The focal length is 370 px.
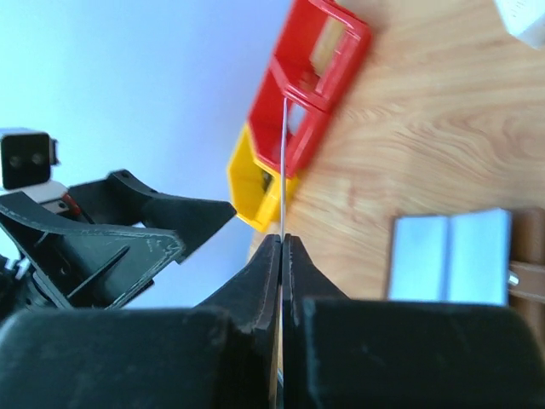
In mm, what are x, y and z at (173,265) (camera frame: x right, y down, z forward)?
(-214, 132, 794)

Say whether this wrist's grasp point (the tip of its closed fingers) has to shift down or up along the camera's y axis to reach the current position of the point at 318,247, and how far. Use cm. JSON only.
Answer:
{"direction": "down", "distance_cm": 4.3}

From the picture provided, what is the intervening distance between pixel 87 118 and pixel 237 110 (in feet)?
0.938

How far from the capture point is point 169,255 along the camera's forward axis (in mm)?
221

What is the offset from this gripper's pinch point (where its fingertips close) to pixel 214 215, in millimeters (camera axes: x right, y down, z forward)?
(-45, -9, 148)

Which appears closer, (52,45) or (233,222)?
(52,45)

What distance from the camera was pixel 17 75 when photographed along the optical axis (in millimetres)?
634

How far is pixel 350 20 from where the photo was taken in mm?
458

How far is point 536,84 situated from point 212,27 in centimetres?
61.3

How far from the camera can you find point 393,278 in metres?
0.351

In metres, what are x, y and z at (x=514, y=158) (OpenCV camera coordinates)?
(0.183, -0.034, 0.270)

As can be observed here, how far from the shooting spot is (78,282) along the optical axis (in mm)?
234

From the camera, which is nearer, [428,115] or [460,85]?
[460,85]

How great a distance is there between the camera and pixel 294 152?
56.1cm

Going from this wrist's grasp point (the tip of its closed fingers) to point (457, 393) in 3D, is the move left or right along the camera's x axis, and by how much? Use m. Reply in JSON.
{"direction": "right", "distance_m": 0.018}

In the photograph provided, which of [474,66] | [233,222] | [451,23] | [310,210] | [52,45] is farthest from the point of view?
[233,222]

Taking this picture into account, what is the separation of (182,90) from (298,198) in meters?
0.331

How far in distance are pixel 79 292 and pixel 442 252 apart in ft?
0.891

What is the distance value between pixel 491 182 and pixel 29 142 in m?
0.357

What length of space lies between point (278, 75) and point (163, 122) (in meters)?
0.274

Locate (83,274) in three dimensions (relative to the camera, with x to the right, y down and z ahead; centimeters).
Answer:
(-12.1, 4.5, 23.6)

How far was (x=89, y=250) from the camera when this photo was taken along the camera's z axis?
0.757 feet

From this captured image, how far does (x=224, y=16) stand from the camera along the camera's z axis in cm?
72.4

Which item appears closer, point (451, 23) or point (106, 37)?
point (451, 23)

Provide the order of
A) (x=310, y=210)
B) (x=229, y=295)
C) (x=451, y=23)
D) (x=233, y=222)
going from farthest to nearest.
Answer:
(x=233, y=222), (x=310, y=210), (x=451, y=23), (x=229, y=295)

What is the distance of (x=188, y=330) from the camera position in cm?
3.3

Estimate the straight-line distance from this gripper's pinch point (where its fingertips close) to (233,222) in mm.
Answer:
670
